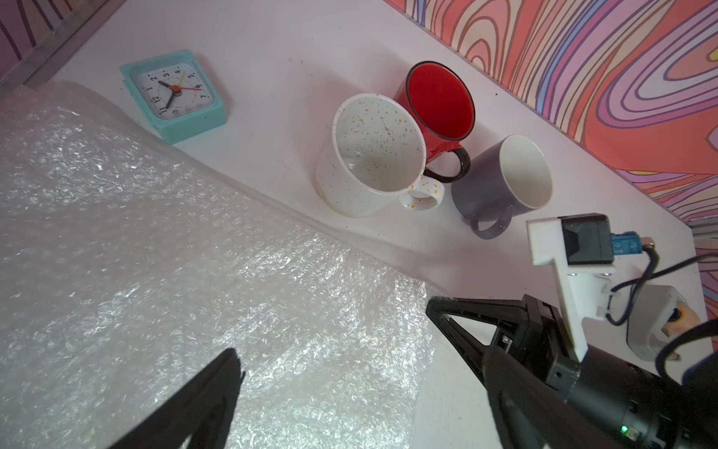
- Guess how far the clock @ (173, 95) is from the lens.
- 224 millimeters
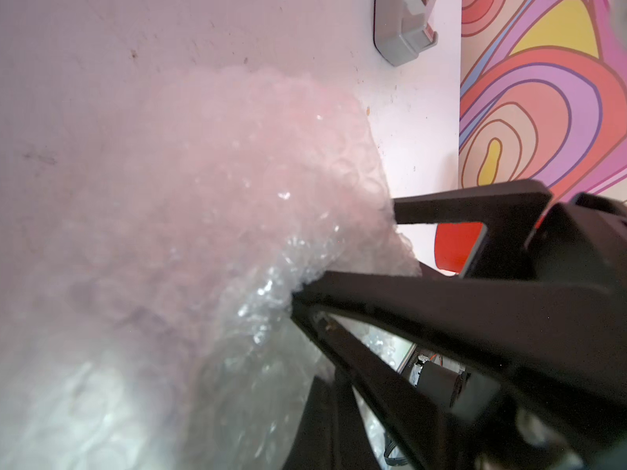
- Guess how far pixel (604, 56) is from the lens.
- 353 millimeters
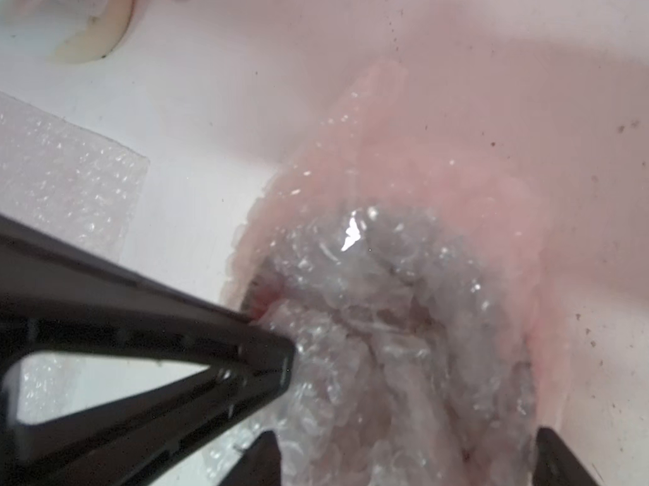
- Guess how far pixel (502, 150) is from the lens.
- 181 millimeters
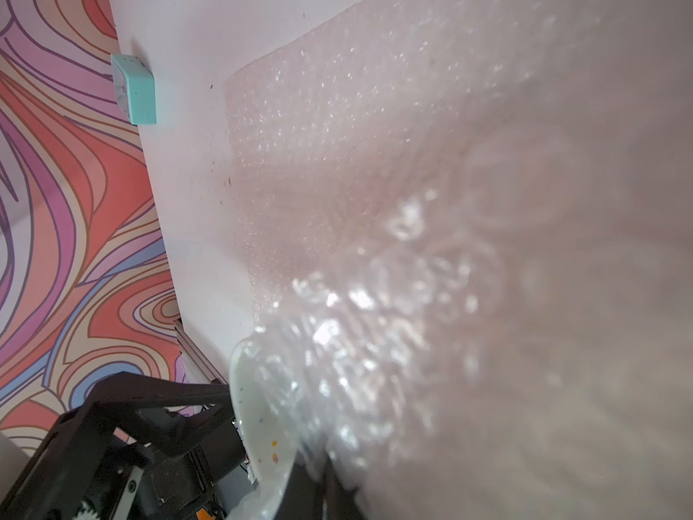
- Guess how far pixel (659, 215) is from the lens.
- 92 millimeters
